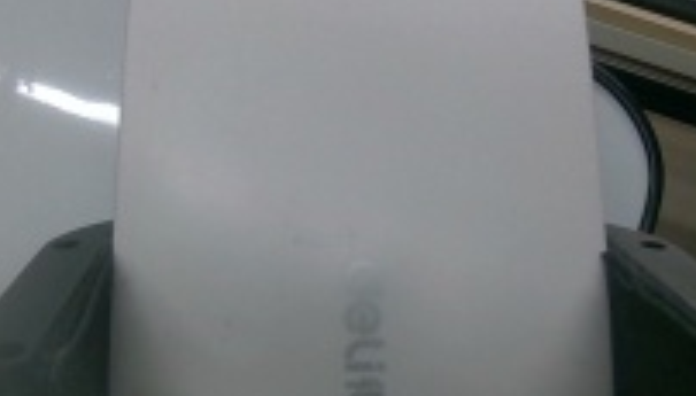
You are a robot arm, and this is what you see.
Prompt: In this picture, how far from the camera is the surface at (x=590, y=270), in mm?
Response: 90mm.

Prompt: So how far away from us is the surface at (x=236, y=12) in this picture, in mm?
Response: 93mm.

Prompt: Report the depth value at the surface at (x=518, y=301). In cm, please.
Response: 8.8cm.

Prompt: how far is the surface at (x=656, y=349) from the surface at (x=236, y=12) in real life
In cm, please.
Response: 6.2cm.

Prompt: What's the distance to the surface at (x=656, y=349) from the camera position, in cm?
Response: 8.1cm.

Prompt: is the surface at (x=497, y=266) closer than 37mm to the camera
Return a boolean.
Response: False

